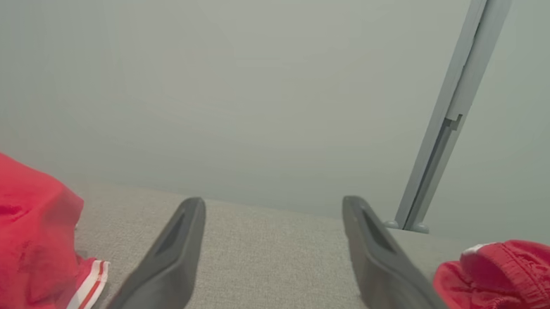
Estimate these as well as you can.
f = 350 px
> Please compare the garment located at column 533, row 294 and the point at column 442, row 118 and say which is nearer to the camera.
The garment located at column 533, row 294
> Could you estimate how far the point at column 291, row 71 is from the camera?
About 0.67 m
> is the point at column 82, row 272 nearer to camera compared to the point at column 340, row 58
Yes
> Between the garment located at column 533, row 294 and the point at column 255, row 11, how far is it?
About 0.58 m
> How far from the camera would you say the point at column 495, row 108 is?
About 0.70 m
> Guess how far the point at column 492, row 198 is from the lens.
About 0.76 m
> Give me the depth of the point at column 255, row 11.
About 0.63 m
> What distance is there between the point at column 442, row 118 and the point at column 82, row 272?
About 0.68 m
